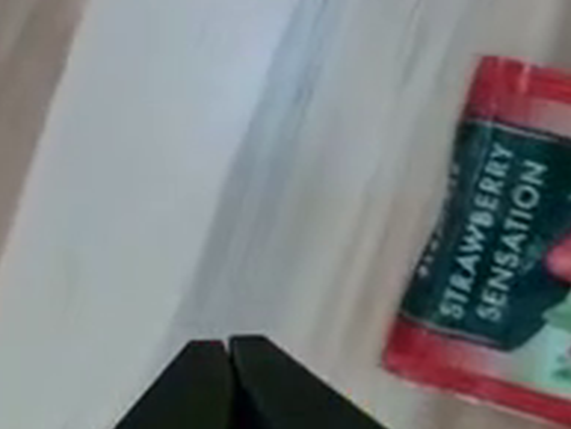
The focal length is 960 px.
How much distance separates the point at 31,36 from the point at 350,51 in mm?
71

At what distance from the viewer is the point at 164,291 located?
0.693 ft

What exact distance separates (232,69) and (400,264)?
5.3 centimetres

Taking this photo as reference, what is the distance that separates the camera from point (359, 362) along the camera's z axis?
8.07 inches

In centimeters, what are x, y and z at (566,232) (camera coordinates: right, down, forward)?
(5.2, 0.3, 19.0)

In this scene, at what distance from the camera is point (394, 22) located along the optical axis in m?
0.20

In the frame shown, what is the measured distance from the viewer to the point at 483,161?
0.634ft

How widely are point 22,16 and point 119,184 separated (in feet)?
0.14

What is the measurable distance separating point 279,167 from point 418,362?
0.05 m

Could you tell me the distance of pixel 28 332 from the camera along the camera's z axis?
21.8 cm

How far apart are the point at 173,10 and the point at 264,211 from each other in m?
0.05

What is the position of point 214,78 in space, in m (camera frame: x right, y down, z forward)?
(-0.016, -0.029, 0.204)

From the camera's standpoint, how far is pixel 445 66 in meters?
0.20

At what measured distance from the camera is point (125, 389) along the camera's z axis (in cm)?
21.5

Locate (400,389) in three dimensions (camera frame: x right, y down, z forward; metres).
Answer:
(0.023, 0.036, 0.204)

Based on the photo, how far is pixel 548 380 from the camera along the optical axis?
7.69 inches

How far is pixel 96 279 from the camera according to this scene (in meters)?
0.21
